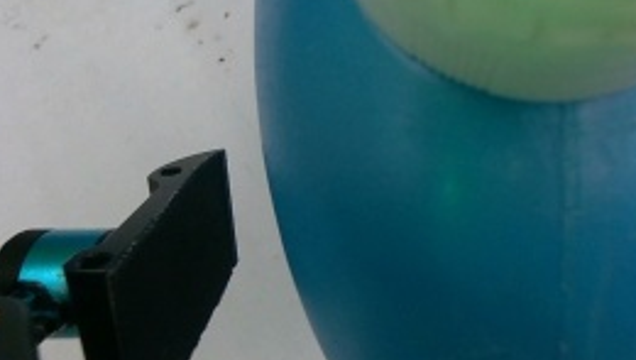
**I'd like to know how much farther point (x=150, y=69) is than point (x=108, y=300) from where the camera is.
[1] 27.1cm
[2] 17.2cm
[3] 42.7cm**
2

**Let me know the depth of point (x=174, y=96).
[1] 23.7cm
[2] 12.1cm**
1

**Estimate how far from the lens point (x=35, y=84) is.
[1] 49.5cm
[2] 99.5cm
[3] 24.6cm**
3

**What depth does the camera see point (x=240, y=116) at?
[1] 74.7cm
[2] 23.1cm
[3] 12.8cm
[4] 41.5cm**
2

